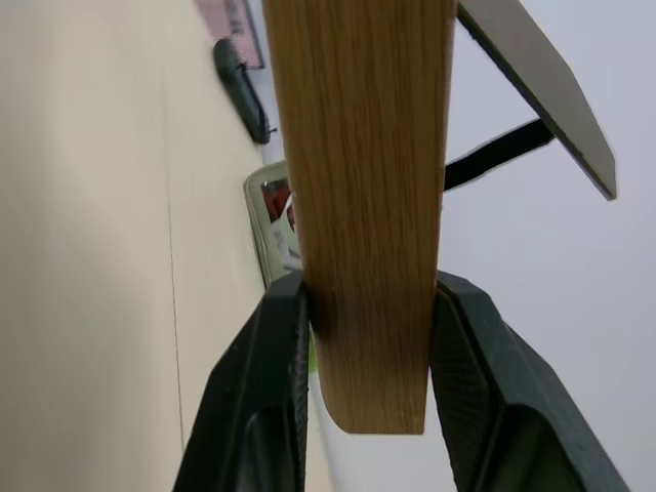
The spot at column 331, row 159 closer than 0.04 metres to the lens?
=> no
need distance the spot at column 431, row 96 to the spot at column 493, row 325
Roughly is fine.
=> Somewhere around 0.04 metres.
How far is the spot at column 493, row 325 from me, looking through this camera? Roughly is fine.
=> About 0.07 metres.
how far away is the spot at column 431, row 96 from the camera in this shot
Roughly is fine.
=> Maybe 0.07 metres.
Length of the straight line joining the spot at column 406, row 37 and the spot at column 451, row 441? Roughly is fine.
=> roughly 0.07 metres
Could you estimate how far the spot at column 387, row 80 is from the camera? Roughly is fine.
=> It's about 0.07 metres away.
